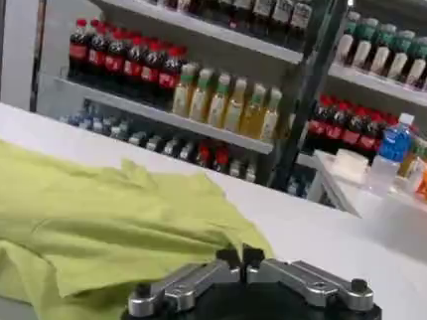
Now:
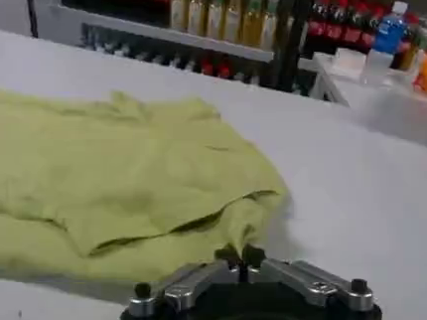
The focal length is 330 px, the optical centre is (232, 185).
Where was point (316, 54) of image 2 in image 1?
[316, 152]
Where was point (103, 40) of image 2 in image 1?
[102, 115]
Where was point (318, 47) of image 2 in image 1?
[318, 144]
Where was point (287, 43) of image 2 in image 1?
[287, 138]
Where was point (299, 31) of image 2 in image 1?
[300, 128]
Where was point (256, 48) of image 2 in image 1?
[256, 139]
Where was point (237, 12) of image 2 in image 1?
[240, 104]
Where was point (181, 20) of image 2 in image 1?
[183, 106]
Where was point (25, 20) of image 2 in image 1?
[30, 89]
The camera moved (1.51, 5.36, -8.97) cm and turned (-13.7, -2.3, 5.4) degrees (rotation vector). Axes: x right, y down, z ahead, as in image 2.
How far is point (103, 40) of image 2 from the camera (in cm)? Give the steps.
Same point in image 1: (102, 115)
Lens distortion: small
Without the rotation = (102, 115) rotated by (13.7, 2.3, -5.4) degrees = (97, 42)
Parallax in x = 97 - 103 = -6 px, too small to triangulate
Depth ≈ 152.3 cm
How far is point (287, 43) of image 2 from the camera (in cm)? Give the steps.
Same point in image 1: (287, 138)
Lens distortion: small
Without the rotation = (287, 138) rotated by (13.7, 2.3, -5.4) degrees = (296, 46)
Parallax in x = 296 - 287 = 9 px, too small to triangulate
Depth ≈ 120.8 cm
